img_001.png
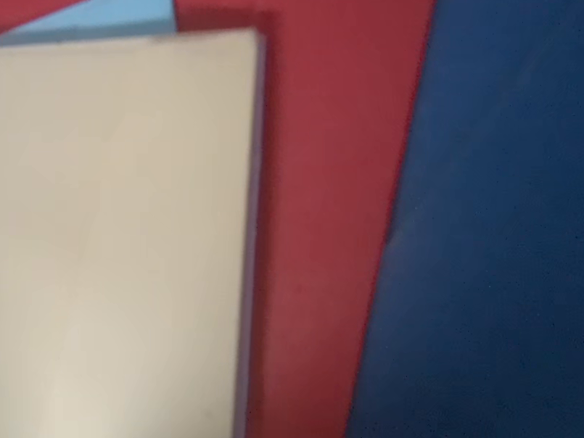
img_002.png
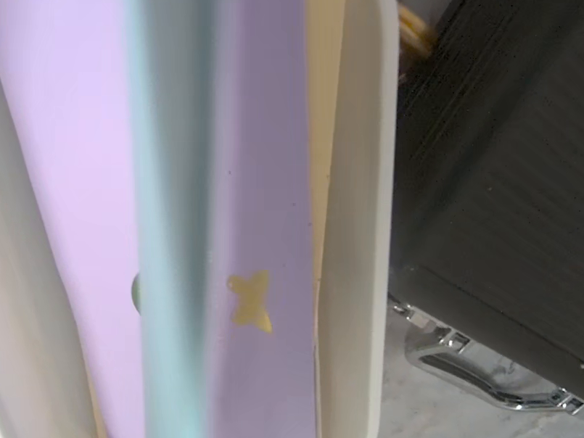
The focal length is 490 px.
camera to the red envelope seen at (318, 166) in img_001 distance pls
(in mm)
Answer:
72
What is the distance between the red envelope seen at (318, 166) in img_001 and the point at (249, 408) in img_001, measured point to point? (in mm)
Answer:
38
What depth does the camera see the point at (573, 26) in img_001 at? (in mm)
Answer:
63
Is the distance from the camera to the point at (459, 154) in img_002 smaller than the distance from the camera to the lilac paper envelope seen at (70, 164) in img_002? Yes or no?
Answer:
no
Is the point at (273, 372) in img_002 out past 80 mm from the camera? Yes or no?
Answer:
yes
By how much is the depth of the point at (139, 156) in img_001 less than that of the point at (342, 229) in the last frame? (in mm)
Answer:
121
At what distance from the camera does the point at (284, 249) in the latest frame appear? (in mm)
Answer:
175
